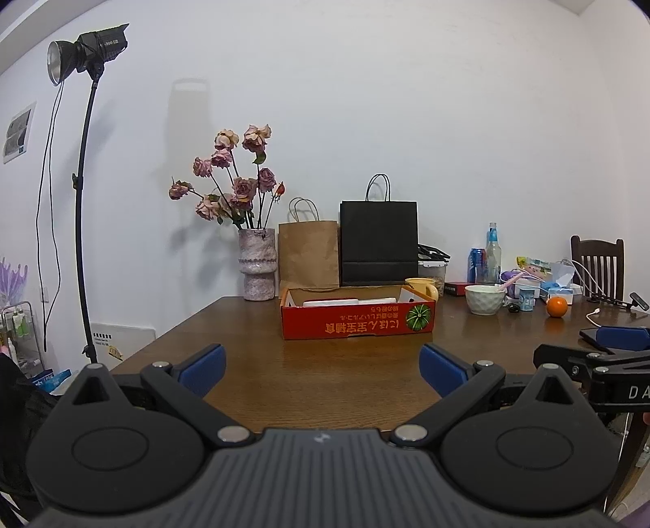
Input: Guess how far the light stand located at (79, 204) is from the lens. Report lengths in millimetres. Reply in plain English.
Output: The depth of the light stand located at (79, 204) is 743 mm.
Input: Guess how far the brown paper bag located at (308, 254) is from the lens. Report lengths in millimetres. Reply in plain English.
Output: The depth of the brown paper bag located at (308, 254) is 1031 mm.
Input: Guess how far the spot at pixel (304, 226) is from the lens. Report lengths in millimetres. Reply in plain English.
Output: The depth of the spot at pixel (304, 226) is 1038 mm.
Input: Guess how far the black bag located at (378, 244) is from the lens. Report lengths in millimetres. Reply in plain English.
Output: The depth of the black bag located at (378, 244) is 977 mm.
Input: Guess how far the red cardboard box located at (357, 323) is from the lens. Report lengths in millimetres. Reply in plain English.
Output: The depth of the red cardboard box located at (357, 323) is 612 mm.
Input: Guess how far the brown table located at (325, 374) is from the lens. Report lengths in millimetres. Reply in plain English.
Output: The depth of the brown table located at (325, 374) is 454 mm.
